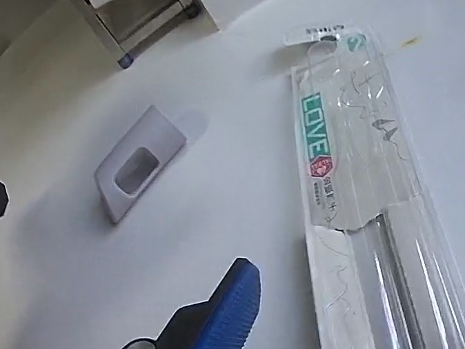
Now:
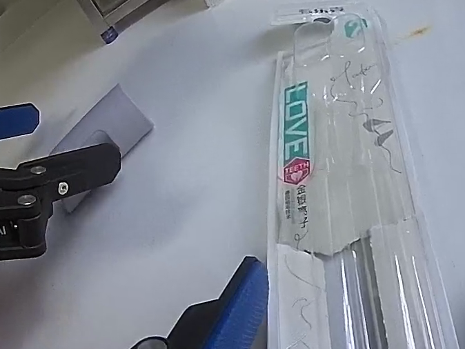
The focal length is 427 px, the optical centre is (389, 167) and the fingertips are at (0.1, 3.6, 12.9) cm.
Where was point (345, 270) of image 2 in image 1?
[369, 240]
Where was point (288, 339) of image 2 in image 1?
[330, 297]
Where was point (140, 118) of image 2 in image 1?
[175, 133]
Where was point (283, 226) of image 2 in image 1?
[315, 211]
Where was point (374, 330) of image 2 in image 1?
[400, 282]
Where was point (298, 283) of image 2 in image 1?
[333, 254]
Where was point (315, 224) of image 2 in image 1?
[342, 207]
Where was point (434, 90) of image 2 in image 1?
[430, 91]
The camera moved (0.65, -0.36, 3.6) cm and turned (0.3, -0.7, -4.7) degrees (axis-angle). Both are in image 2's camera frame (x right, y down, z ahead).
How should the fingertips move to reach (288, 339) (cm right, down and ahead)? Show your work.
Match in image 1: (330, 297)
Lens distortion: too large to triangulate
Depth ≈ 12.0 cm
Right of the camera ≈ -3.1 cm
Down from the camera ≈ 5.3 cm
Offset = (right, down, depth) − fingertips = (-3.1, 5.3, 12.0) − (0.1, 3.6, 12.9) = (-3.2, 1.7, -0.9) cm
Between the fingers? maybe
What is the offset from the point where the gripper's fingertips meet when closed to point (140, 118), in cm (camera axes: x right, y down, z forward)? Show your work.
Match in image 1: (175, 133)
Lens distortion: too large to triangulate
Depth ≈ 17.8 cm
Right of the camera ≈ -11.9 cm
Down from the camera ≈ -2.3 cm
Offset = (right, down, depth) − fingertips = (-11.9, -2.3, 17.8) − (0.1, 3.6, 12.9) = (-12.0, -5.9, 4.9) cm
Between the fingers? no
